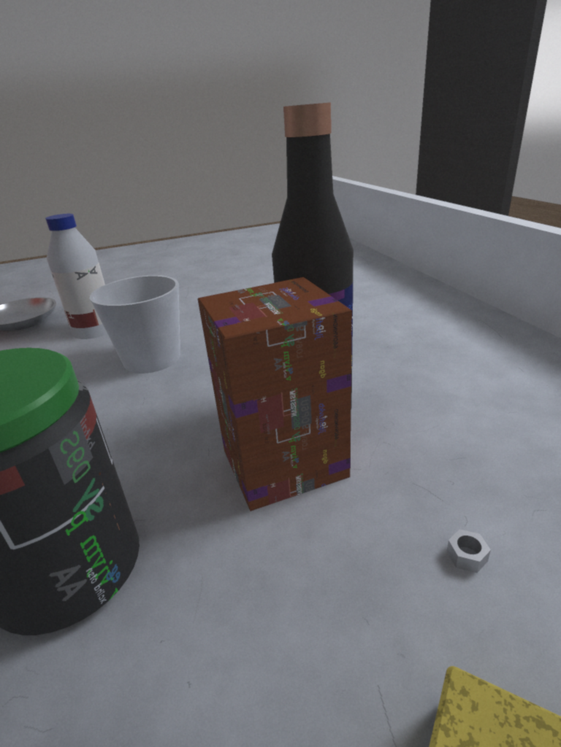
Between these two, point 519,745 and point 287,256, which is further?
point 287,256

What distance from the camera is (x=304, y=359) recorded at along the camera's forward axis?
0.842ft

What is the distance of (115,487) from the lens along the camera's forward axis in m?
0.241

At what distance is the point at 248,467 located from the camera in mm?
279

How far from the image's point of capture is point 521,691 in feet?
0.648

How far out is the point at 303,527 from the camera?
0.284m

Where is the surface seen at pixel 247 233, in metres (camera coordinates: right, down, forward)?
(-0.072, -0.310, 0.988)

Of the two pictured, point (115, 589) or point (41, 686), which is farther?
point (115, 589)

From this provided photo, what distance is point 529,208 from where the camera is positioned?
446.9cm

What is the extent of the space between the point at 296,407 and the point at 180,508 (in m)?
0.111

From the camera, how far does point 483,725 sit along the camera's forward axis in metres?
0.162

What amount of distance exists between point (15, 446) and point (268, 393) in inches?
5.03

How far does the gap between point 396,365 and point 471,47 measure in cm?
217.6

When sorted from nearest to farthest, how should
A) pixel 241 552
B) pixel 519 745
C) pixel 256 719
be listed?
pixel 519 745 < pixel 256 719 < pixel 241 552

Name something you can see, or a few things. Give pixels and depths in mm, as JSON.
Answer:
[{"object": "box", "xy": [281, 386], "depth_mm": 260}, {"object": "bottle", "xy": [74, 276], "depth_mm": 520}]

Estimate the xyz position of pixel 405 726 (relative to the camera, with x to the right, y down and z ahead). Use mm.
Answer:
(53, 150, 189)

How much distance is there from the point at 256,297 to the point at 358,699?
0.215 m

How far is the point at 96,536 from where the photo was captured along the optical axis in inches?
8.88
